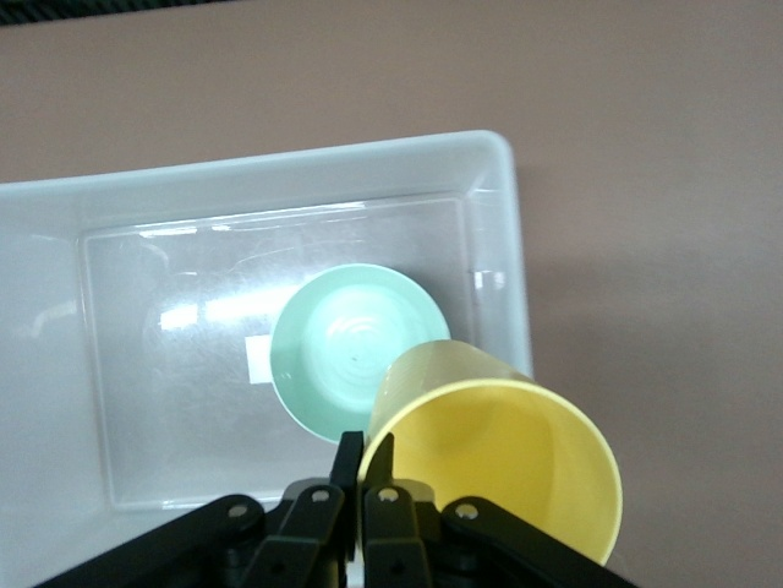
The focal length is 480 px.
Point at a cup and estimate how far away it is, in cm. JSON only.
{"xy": [357, 315], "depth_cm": 34.9}
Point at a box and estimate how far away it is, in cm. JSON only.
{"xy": [148, 281], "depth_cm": 35.4}
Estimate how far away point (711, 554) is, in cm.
34.2
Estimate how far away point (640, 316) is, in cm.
34.4
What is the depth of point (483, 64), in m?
0.349
